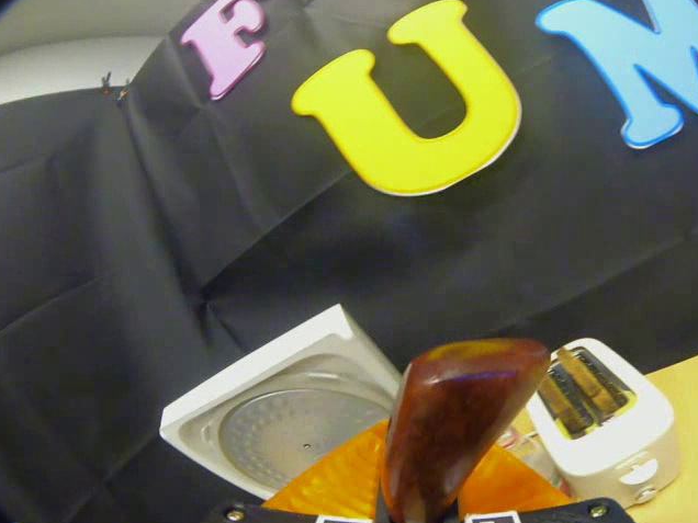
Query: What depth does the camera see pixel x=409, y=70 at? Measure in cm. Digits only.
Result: 46.4
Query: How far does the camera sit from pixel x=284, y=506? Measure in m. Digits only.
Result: 0.077
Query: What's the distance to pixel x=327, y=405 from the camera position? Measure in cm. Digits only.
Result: 25.2
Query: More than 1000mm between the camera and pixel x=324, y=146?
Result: no
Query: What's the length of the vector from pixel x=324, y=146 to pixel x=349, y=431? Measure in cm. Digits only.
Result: 49.1
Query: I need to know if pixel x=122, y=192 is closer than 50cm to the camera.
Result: no
